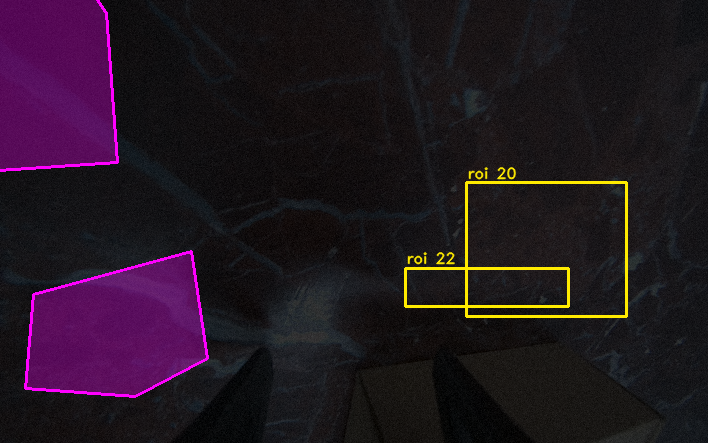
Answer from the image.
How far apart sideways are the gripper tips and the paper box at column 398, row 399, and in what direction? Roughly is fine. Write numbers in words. right: two centimetres
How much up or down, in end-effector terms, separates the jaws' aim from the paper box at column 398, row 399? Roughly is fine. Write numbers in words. down: three centimetres
